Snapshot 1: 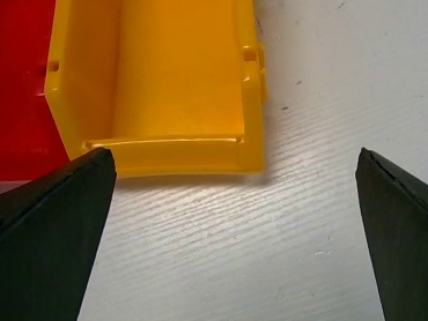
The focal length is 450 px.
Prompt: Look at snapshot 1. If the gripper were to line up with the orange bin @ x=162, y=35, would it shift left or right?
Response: Pretty sure it's left.

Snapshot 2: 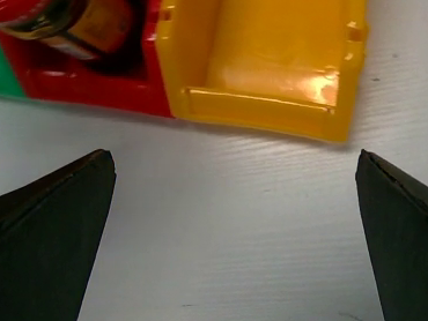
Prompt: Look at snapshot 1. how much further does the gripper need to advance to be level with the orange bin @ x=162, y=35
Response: 18.3 centimeters in the pointing direction.

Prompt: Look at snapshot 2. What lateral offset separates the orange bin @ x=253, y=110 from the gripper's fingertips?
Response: 0.6 centimeters to the right, approximately.

